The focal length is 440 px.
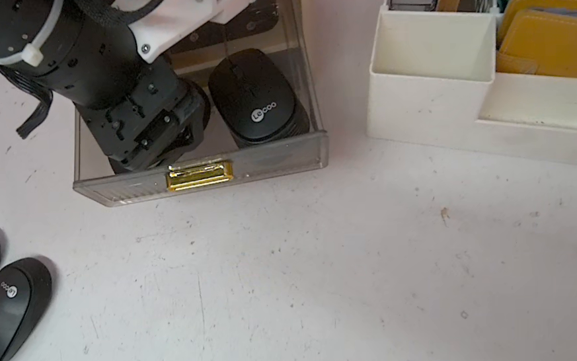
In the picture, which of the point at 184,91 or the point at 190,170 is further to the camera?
the point at 190,170

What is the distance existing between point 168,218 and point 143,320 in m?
0.092

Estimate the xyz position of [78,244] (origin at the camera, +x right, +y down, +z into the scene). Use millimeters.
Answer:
(-217, 62, 429)

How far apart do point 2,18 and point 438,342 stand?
0.359 meters

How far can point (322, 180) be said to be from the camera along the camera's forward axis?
43.8 centimetres

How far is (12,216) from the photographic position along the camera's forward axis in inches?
17.61

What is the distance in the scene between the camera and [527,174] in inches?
16.86

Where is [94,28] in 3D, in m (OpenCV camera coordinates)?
(-0.111, -0.081, 0.232)

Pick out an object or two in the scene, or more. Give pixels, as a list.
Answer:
- smoky-grey translucent plastic drawer [119,188]

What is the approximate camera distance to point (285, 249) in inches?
16.23

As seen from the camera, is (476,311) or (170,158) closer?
(170,158)

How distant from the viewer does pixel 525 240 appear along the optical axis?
0.404 meters

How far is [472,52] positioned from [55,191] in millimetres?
432

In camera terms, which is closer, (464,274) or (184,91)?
(184,91)

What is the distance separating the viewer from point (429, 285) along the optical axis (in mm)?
393

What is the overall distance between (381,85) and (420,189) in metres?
0.096

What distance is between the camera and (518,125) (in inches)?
15.76

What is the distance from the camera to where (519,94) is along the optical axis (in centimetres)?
41.6
